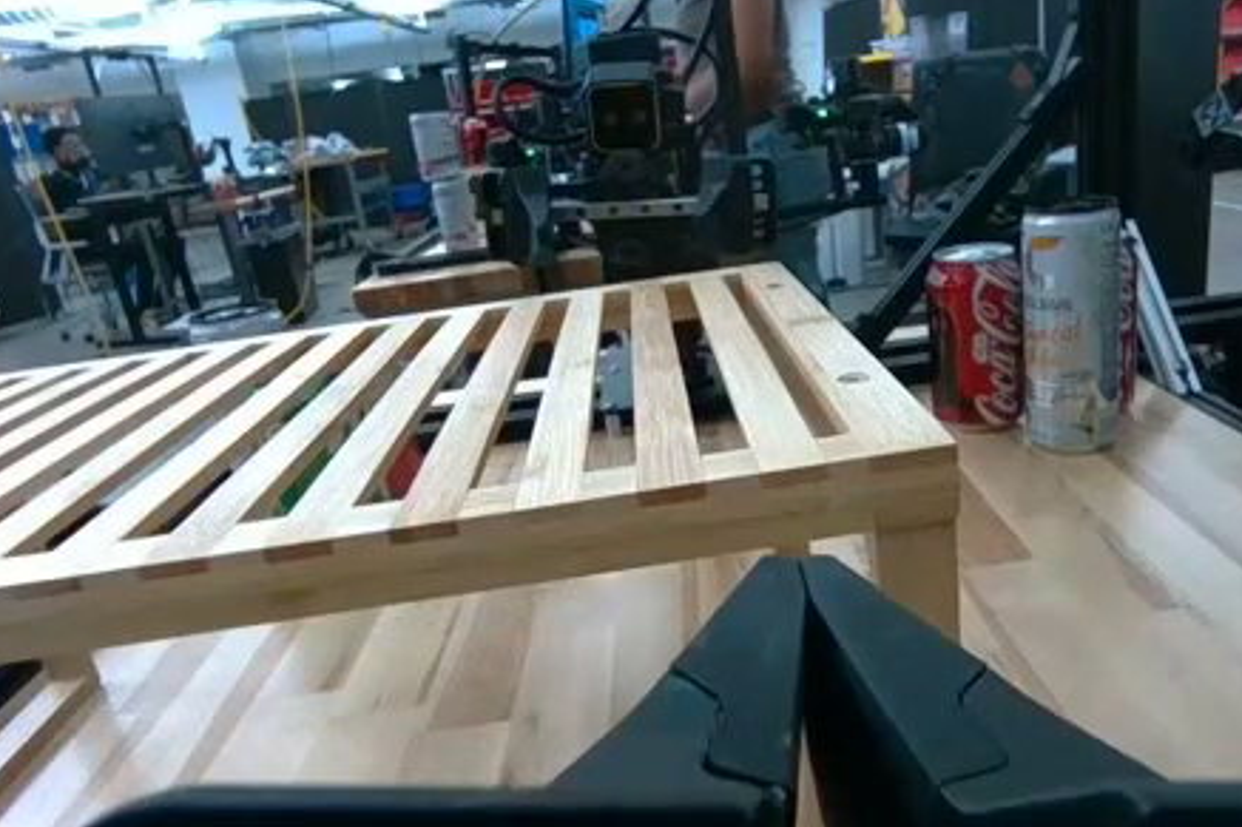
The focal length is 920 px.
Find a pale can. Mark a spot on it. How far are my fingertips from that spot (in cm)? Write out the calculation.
Where the fingertips would meet: at (804, 601), depth ≈ 11.0 cm
Pale can: at (1075, 274), depth ≈ 56.2 cm
Forward = object depth - fingertip depth = 56.2 - 11.0 = 45.2 cm
Right of the fingertips ≈ 20.8 cm
Down from the fingertips ≈ -12.1 cm
Total distance = sqrt(forward^2 + right^2 + down^2) = sqrt(45.2^2 + 20.8^2 + (-12.1)^2) = 51.2 cm
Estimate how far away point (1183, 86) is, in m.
3.12
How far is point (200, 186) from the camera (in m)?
4.89
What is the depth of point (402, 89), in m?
5.01
